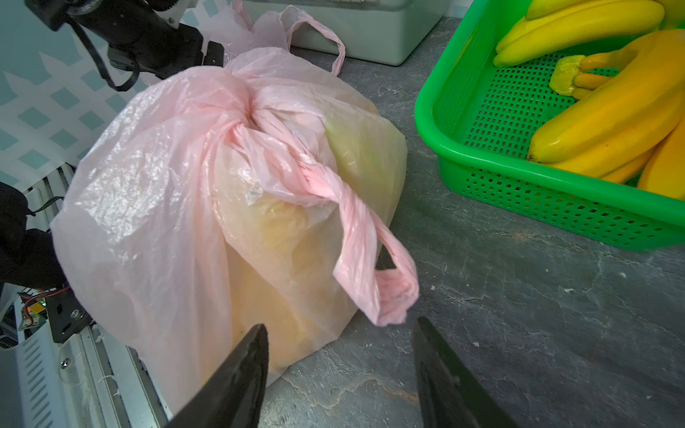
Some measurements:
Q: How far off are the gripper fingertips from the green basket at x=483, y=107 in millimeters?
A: 371
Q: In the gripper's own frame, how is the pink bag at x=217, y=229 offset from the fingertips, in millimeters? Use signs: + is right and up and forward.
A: -64, 21, 45
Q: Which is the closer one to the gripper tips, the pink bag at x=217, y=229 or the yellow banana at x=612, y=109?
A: pink bag
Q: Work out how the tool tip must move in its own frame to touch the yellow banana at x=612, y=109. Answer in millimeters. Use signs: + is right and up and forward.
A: 217, 68, 141
